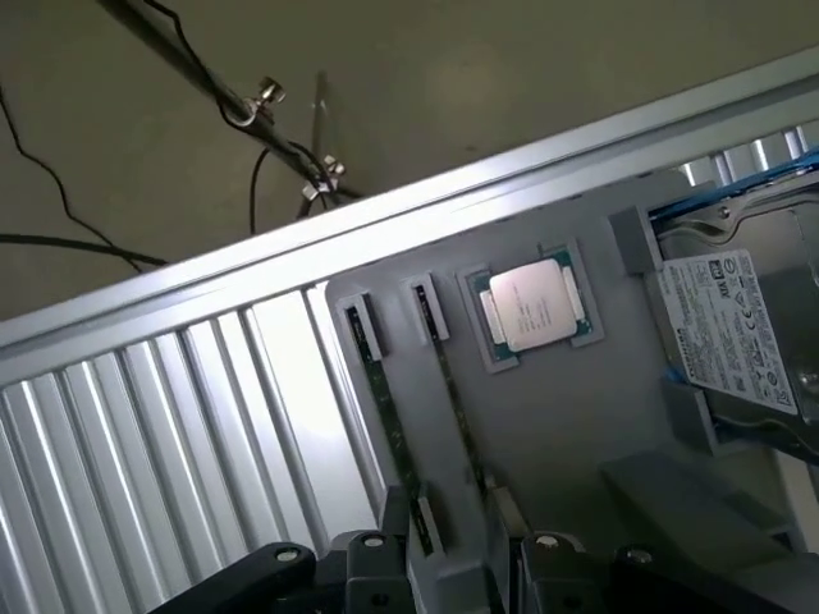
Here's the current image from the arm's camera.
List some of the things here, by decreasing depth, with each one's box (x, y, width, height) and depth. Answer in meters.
metal pole: [97, 0, 223, 182], 0.312 m
silver hard drive: [649, 174, 170, 280], 0.189 m

